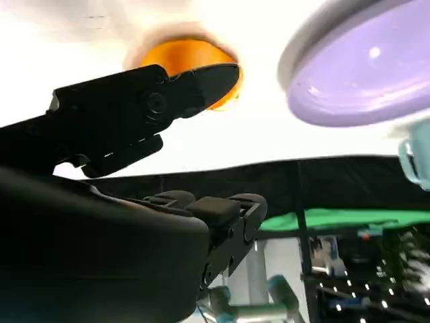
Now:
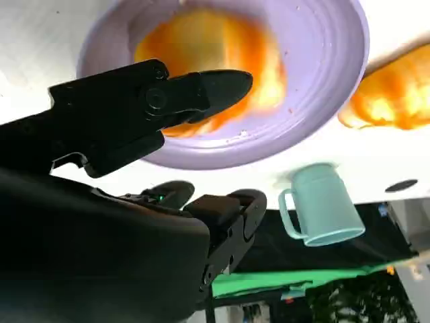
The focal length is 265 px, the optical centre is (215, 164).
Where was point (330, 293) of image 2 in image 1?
[402, 234]
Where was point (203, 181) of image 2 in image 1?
[327, 132]
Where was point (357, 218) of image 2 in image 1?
out of view
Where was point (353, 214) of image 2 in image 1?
out of view
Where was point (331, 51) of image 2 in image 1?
out of view
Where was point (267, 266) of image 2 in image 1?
[355, 204]
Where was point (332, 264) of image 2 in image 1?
[423, 206]
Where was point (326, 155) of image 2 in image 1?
out of view
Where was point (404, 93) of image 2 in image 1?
out of view
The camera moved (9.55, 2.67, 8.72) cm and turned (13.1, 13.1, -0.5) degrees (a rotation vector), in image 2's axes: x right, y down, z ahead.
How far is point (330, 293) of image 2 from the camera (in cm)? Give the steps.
In image 1: (402, 234)
Lens distortion: small
Without the rotation = (402, 234) rotated by (-13.1, -13.1, 0.5) degrees = (333, 292)
Shift in x = 333 − 330 = 3 px, too small to triangulate
Depth ≈ 364.6 cm
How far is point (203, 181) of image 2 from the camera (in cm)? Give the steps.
In image 1: (327, 132)
Lens distortion: small
Without the rotation = (327, 132) rotated by (-13.1, -13.1, 0.5) degrees = (261, 194)
Shift in x = 261 − 203 = 58 px
Pixels from centre = 261 − 215 = 46 px
Depth = (focal length × move right − pixels from centre × move ahead) ÷ shift = (265 × 9.55 − 46 × 8.72) ÷ 58 = (2530.75 − 401.12) ÷ 58 = 2129.63 ÷ 58 = 36.7 cm
